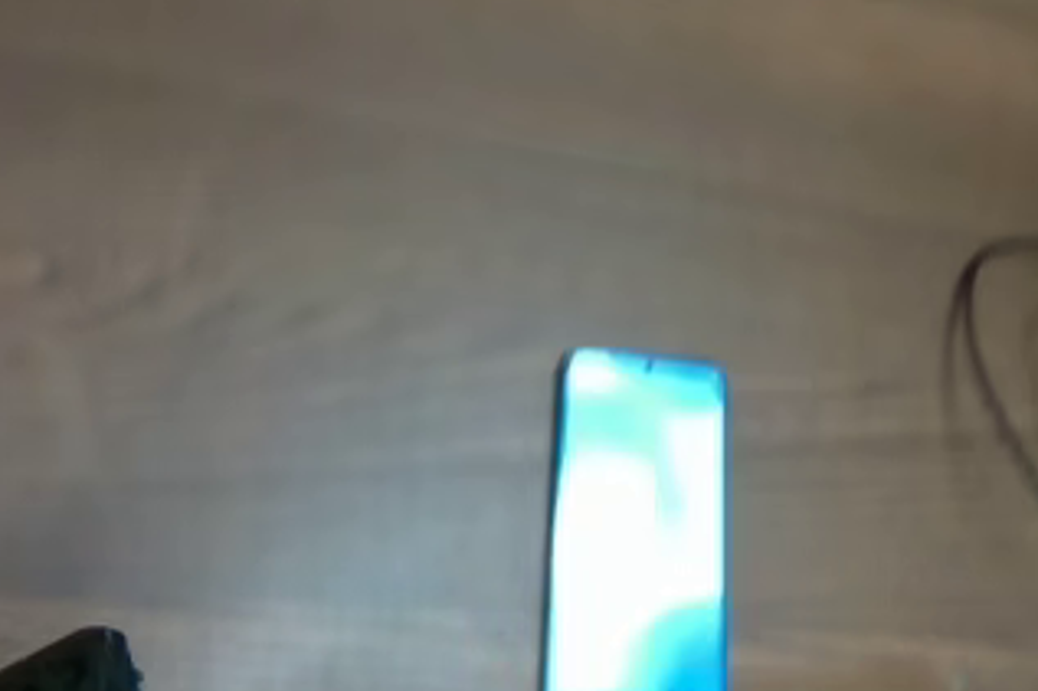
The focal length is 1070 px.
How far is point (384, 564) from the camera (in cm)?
40.4
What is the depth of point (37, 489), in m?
0.37
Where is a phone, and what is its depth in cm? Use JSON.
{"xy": [636, 571], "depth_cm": 43.3}
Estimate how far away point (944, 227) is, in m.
0.58
